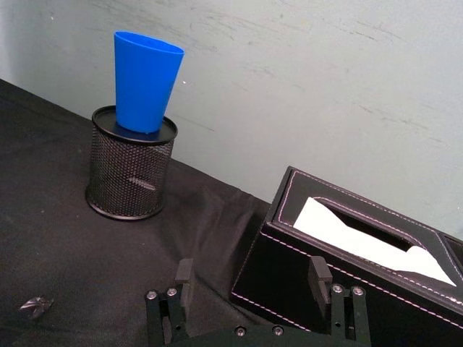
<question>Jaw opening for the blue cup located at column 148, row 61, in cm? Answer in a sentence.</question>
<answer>Side to side, the width of the blue cup located at column 148, row 61 is about 5.0 cm.</answer>
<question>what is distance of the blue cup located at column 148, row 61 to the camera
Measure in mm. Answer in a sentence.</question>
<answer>The blue cup located at column 148, row 61 has a depth from the camera of 239 mm.</answer>
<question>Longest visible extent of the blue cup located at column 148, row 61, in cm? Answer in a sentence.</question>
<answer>Tip to tip, the blue cup located at column 148, row 61 measures about 9.4 cm.</answer>
